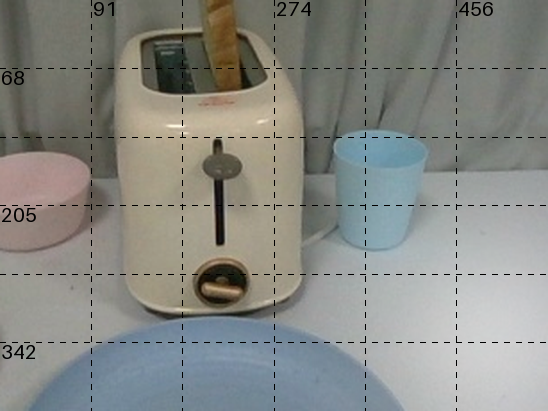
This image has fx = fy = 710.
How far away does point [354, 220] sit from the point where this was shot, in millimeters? 602mm
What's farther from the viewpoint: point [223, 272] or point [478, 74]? point [478, 74]
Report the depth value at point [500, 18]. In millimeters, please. 649mm
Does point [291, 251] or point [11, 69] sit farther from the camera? point [11, 69]
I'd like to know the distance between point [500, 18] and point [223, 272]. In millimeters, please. 351mm
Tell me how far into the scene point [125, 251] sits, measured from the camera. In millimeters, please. 505mm
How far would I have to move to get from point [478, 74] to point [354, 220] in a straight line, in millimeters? 194mm
